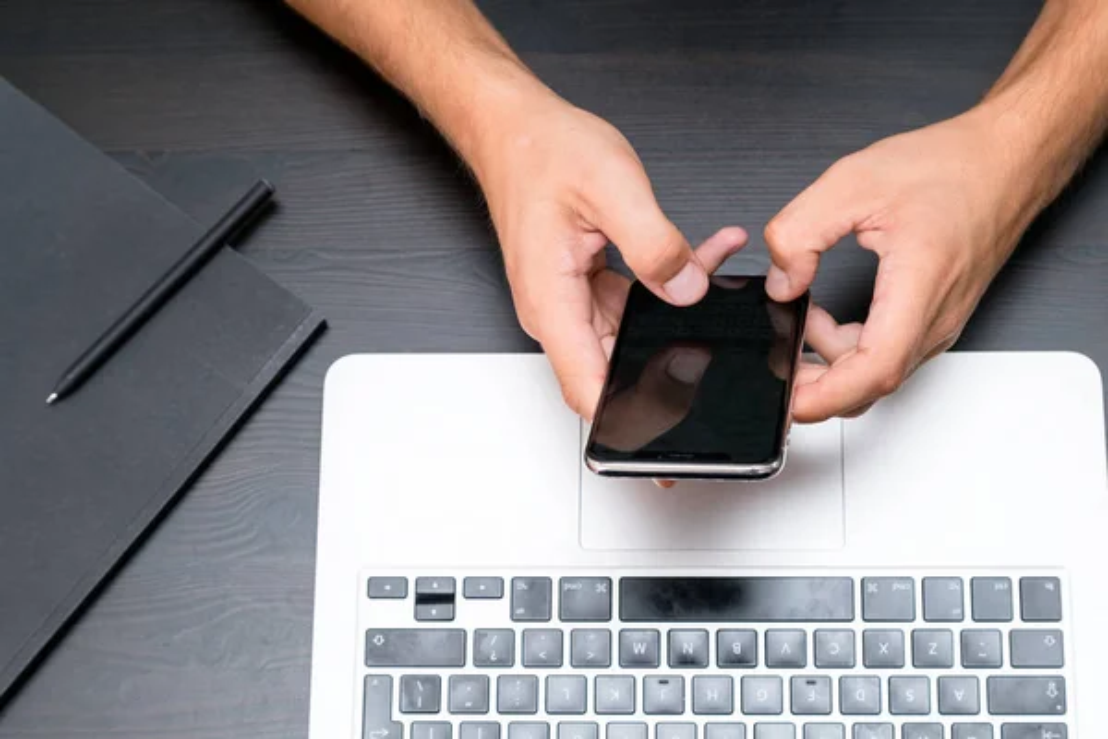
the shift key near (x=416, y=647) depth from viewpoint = 32.0 inches
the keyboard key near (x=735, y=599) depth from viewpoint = 31.8 inches
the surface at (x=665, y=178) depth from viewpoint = 35.0 inches
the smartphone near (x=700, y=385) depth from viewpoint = 30.3 inches
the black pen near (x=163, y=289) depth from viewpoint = 34.3 inches
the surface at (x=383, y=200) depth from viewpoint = 35.4 inches
